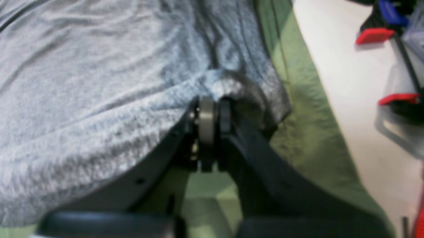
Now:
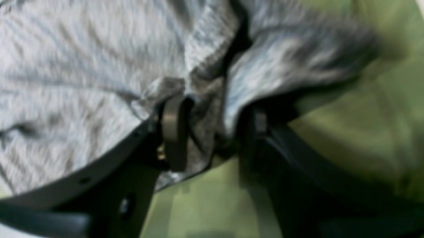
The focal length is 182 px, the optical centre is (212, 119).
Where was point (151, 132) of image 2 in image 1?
on the gripper
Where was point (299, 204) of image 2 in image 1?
on the gripper
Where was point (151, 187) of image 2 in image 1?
on the gripper
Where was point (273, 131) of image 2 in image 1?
on the gripper
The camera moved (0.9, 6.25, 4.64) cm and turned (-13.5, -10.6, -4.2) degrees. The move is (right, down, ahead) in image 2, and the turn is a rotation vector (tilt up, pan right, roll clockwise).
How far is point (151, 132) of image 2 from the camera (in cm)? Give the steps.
In image 1: it moves with the camera, so can't triangulate
Depth by eye ≈ 8.3 cm
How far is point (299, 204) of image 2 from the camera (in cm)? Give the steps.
In image 1: it moves with the camera, so can't triangulate
Depth by eye ≈ 6.4 cm
